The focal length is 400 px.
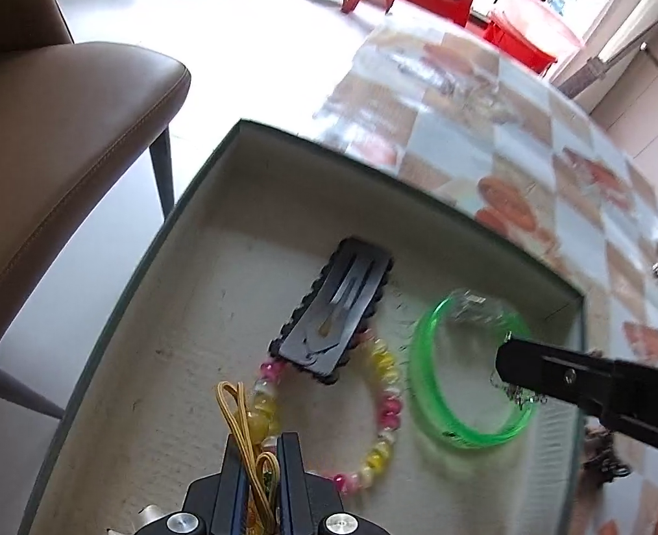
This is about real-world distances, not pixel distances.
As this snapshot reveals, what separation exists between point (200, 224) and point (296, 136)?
6.1 cm

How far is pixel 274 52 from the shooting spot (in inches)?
49.18

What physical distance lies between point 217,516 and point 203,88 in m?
1.21

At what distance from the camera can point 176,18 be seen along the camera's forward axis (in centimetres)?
125.4

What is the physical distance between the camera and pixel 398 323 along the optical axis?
0.19 meters

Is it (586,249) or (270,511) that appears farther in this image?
(586,249)

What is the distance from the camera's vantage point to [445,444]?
16.6 centimetres

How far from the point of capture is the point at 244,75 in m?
1.14

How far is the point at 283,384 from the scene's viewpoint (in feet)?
0.52

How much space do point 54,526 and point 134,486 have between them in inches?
1.42

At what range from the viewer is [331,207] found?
203 millimetres

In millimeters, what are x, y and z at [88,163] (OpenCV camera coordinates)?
(-231, -114, 340)

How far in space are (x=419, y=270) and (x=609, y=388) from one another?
117 mm

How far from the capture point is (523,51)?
4.277 feet

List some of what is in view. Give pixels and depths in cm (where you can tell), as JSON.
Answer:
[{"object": "shallow green-walled tray", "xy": [163, 240], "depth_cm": 14.3}, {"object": "black hair clip", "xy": [335, 308], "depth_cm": 16.5}, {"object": "yellow bead", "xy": [259, 426], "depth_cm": 13.9}, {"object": "green bangle", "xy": [429, 393]}]

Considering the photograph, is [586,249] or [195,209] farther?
[586,249]

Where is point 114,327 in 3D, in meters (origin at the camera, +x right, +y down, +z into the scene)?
(-0.073, 0.019, 0.121)

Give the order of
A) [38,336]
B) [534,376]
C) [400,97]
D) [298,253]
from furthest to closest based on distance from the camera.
[38,336], [400,97], [298,253], [534,376]
